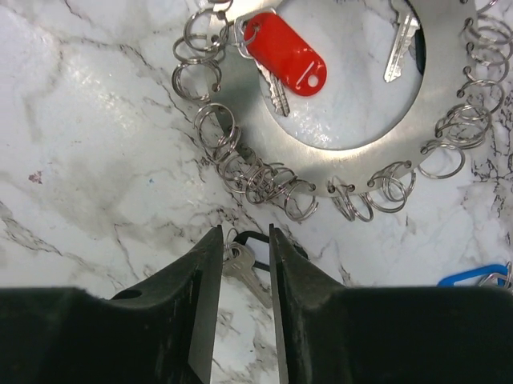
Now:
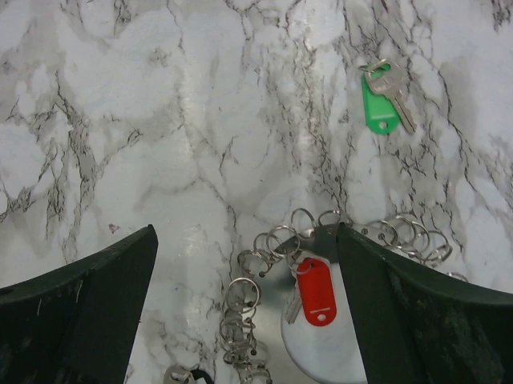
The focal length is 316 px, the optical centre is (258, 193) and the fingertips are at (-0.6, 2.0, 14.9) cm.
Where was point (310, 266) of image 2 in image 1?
[255, 27]
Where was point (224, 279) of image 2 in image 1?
[186, 129]
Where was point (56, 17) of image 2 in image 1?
out of view
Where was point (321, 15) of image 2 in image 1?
out of view
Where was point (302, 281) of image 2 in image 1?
[260, 53]
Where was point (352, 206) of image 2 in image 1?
out of view
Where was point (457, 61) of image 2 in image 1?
out of view
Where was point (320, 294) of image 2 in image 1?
[290, 52]
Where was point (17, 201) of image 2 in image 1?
out of view
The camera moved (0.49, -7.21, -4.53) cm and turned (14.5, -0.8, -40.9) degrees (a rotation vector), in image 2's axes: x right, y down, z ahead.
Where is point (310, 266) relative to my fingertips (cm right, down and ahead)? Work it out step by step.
Match in image 1: (255, 27)
Lens distortion: small
With the camera's turn undone = (255, 27) rotated by (-14.5, 0.8, 40.9) degrees = (334, 148)
Disparity in y = 148 - 266 = -118 px
Pixels from centre = 148 - 193 = -45 px
Depth = (focal length * move down - pixels from centre * move ahead) / disparity = (316 * (-7.21) - (-45) * (-4.53)) / (-118) = (-2278.36 - 203.85) / (-118) = -2482.21 / (-118) = 21.0 cm
Right of the camera = (x - centre x) * depth / focal length = (310 - 258) * 21.0 / 316 = 3.5 cm
Down from the camera = (y - centre y) * depth / focal length = (266 - 193) * 21.0 / 316 = 4.9 cm
From the fingertips = (right, down, depth) - fingertips = (3.5, 4.9, 21.0) - (-0.6, 2.0, 14.9) = (4.1, 2.9, 6.1) cm
Between the fingers? no
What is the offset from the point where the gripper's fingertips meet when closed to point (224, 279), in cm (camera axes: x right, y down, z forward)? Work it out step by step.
Match in image 1: (186, 129)
Lens distortion: small
With the camera's turn undone = (186, 129) rotated by (-14.5, 0.8, 40.9) degrees = (223, 175)
Disparity in y = 175 - 279 = -104 px
Pixels from centre = 175 - 193 = -18 px
Depth = (focal length * move down - pixels from centre * move ahead) / disparity = (316 * (-7.21) - (-18) * (-4.53)) / (-104) = (-2278.36 - 81.54) / (-104) = -2359.9 / (-104) = 22.7 cm
Right of the camera = (x - centre x) * depth / focal length = (224 - 258) * 22.7 / 316 = -2.4 cm
Down from the camera = (y - centre y) * depth / focal length = (279 - 193) * 22.7 / 316 = 6.2 cm
From the fingertips = (right, down, depth) - fingertips = (-2.4, 6.2, 22.7) - (-0.6, 2.0, 14.9) = (-1.8, 4.2, 7.8) cm
Between the fingers? no
